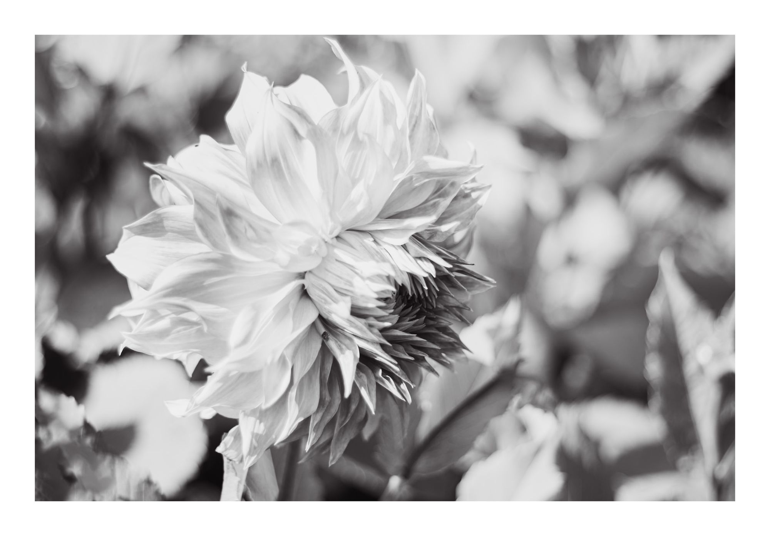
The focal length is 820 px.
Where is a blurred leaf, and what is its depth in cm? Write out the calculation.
Location: (688, 373)
Edge pixels: (667, 251), (704, 498)
Apparent span = sqrt((704 - 667)^2 + (498 - 251)^2) = 250 px
Real span ≈ 10.7 cm
Depth = focal length * real span / apparent span = 820 * 10.7 / 250 = 35.1 cm
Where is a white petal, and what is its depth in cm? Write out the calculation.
Location: (211, 283)
Edge pixels: (121, 306), (296, 274)
Apparent span = sqrt((296 - 121)^2 + (306 - 274)^2) = 178 px
Real span ≈ 6.0 cm
Depth = focal length * real span / apparent span = 820 * 6.0 / 178 = 27.6 cm
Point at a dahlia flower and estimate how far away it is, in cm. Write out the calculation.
Location: (305, 259)
Edge pixels: (219, 450), (416, 75)
Apparent span = sqrt((416 - 219)^2 + (450 - 75)^2) = 424 px
Real span ≈ 14.8 cm
Depth = focal length * real span / apparent span = 820 * 14.8 / 424 = 28.6 cm
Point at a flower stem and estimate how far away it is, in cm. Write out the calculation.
Location: (289, 472)
Edge pixels: (284, 500), (295, 440)
Apparent span = sqrt((295 - 284)^2 + (500 - 440)^2) = 61 px
Real span ≈ 2.5 cm
Depth = focal length * real span / apparent span = 820 * 2.5 / 61 = 33.6 cm
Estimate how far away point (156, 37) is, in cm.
33.9
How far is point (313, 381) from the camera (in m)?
0.290
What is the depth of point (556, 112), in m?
0.342
